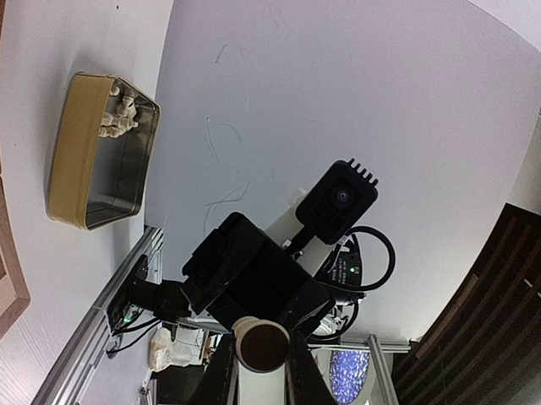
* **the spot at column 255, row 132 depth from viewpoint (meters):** 0.601
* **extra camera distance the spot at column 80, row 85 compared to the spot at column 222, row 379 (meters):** 0.193
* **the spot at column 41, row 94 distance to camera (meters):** 0.218
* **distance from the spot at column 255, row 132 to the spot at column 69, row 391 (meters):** 0.604
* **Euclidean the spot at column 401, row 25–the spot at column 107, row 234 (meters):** 0.715
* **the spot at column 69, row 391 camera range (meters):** 0.312
